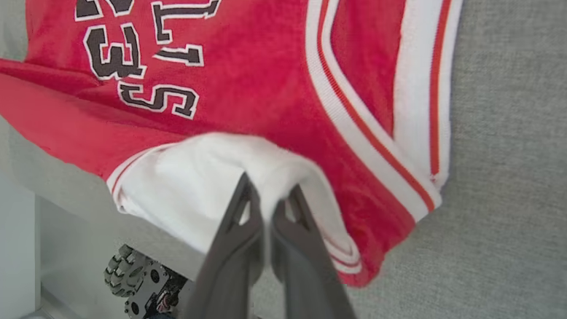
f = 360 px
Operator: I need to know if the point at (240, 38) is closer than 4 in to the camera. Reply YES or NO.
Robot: NO
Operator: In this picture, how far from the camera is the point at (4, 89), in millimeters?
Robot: ~267 mm
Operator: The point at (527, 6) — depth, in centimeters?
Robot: ~13.9 cm
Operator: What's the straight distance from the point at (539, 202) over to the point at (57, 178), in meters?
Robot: ~0.407 m
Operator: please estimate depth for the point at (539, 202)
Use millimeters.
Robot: ~148 mm
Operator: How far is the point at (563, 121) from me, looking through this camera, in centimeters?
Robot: ~13.9 cm
